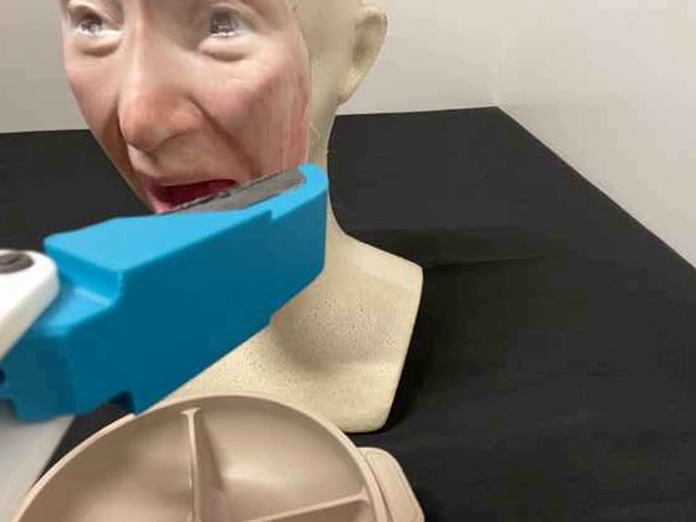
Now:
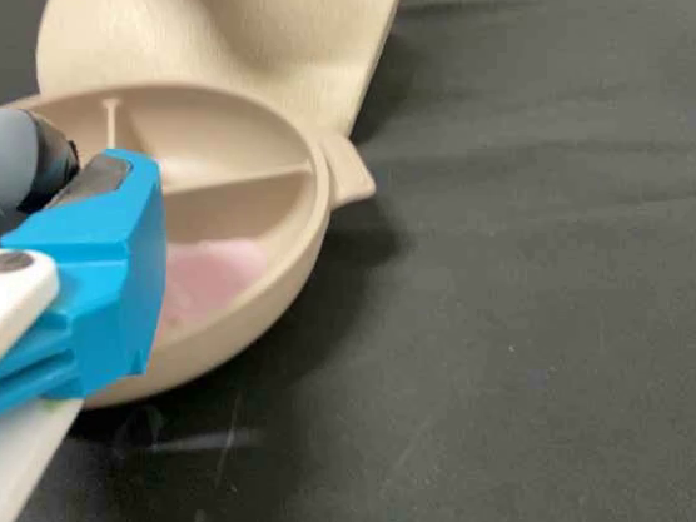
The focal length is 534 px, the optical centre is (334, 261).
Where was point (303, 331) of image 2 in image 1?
out of view
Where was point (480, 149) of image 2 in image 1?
[503, 433]
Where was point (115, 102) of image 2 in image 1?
[194, 411]
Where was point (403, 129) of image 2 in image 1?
[433, 407]
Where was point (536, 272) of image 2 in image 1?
out of view
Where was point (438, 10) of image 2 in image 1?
[449, 269]
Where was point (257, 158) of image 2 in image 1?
[314, 465]
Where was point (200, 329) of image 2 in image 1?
out of view
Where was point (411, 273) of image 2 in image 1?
out of view
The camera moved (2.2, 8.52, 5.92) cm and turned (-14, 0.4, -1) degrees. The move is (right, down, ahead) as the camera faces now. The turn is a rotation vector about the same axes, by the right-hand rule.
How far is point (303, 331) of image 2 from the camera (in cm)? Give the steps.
Same point in image 1: out of view, so can't triangulate
Depth ~ 21.5 cm
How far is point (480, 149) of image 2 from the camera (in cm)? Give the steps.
Same point in image 1: (503, 433)
Lens distortion: small
Corrected for the turn = (503, 433) rotated by (14, -0.4, 1) degrees = (489, 299)
Disparity in y = 299 - 149 = 150 px
Pixels from centre = 299 - 261 = 38 px
Depth = (focal length * move down - pixels from centre * move ahead) / disparity = (534 * 8.52 - 38 * 5.92) / 150 = (4549.68 - 224.96) / 150 = 4324.72 / 150 = 28.8 cm
